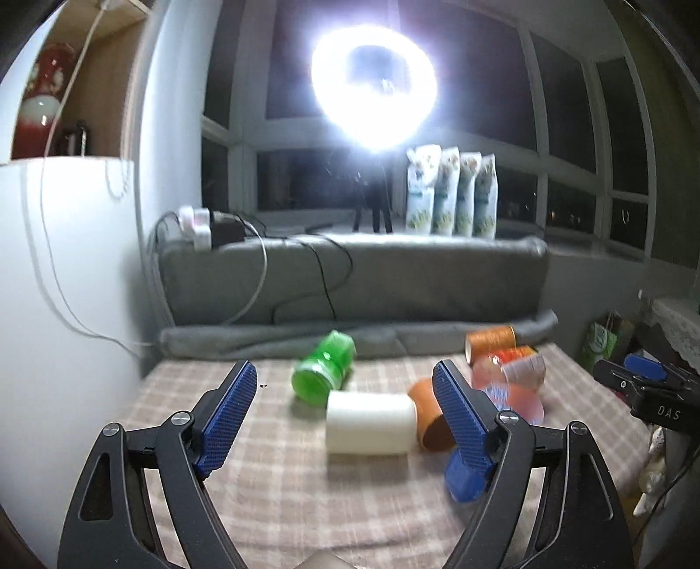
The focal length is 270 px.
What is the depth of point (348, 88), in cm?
44.9
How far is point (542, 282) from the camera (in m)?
0.505
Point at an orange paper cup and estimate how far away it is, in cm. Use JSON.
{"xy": [433, 431], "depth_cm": 28.3}
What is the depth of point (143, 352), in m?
0.433
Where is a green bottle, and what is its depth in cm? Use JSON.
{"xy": [319, 374], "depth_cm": 33.9}
